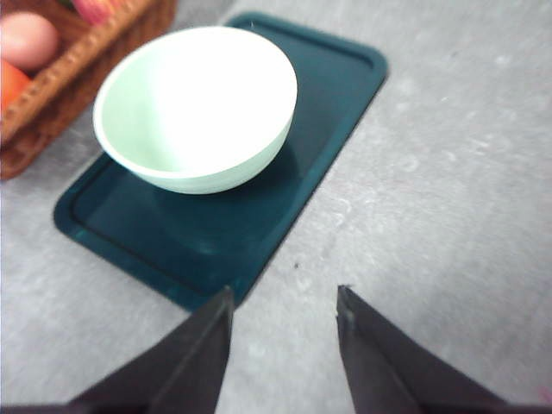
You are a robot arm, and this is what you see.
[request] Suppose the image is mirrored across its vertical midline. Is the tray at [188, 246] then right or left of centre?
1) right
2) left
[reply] 1) right
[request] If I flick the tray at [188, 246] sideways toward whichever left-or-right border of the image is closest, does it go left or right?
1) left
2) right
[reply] 1) left
